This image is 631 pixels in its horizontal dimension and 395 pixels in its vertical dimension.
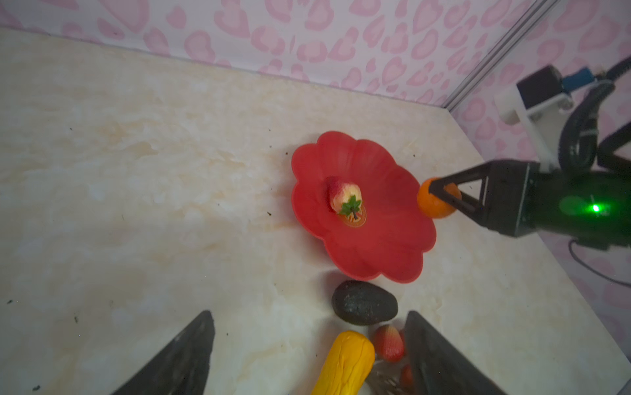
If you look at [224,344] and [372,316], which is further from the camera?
[372,316]

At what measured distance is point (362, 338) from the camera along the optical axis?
0.795 ft

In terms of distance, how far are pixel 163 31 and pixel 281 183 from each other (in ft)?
1.201

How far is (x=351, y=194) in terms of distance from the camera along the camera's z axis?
1.107ft

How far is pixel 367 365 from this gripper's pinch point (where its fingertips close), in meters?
0.192

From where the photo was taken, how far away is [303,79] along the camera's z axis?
0.576 m

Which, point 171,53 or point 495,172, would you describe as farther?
point 171,53

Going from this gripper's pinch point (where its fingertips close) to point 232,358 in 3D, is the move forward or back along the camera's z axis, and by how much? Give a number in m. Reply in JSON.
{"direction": "forward", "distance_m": 0.139}

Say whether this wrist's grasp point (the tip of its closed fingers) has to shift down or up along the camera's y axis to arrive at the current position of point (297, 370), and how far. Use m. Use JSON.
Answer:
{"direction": "down", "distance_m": 0.131}

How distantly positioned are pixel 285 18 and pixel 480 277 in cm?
61.3

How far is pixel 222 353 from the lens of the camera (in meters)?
0.233

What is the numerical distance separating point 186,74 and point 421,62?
60.6cm

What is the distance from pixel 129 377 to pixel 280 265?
0.173 meters

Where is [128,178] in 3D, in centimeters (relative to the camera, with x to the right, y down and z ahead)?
(-23.6, -2.2, 29.0)

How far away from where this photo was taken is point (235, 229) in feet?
0.996

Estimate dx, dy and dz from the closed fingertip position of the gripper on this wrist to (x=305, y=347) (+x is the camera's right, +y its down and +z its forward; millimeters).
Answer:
(-3, 116, 167)

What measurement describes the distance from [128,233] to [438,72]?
2.732ft

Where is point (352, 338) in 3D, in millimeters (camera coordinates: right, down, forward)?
(47, 145, 240)

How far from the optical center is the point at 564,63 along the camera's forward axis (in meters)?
0.547

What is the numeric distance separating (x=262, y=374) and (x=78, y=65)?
1.655 feet

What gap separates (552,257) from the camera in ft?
1.721

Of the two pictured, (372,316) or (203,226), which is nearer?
(372,316)

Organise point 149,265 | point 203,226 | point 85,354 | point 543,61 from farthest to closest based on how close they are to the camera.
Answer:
point 543,61 > point 203,226 > point 149,265 > point 85,354

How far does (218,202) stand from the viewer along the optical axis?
1.033 feet

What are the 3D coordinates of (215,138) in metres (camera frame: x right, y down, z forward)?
(-0.155, -0.091, 0.368)

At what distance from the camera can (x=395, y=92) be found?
0.691m

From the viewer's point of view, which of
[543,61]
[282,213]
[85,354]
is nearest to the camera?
[85,354]
